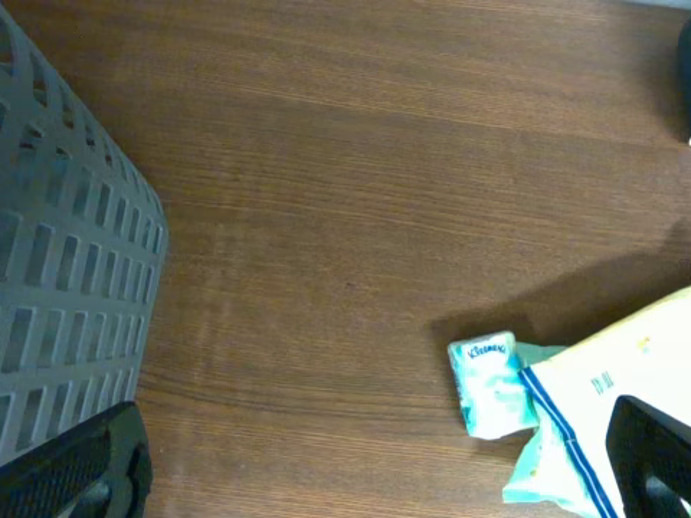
What's the 3D distance the spot at [409, 85] to the spot at [482, 229] (m)?
0.150 m
What's the camera depth reading for the spot at [265, 337] (m)?
0.394 m
What depth would a depth sensor at the camera report for the spot at [409, 85] (m)?
0.430 m
For this image, determine the depth of the spot at [380, 213]. (in m)
0.410 m
0.3 m: is the spot at [586, 64] farther than that from the camera? Yes or no?
Yes
In this picture, how far from the camera is the spot at [202, 419] (m)?
0.384 m
what is distance of the spot at [482, 229] to the camera
(in m)
0.404 m
How far apart are the spot at [202, 419] and the spot at [380, 213] in real space, point to point (m)?
0.225 m
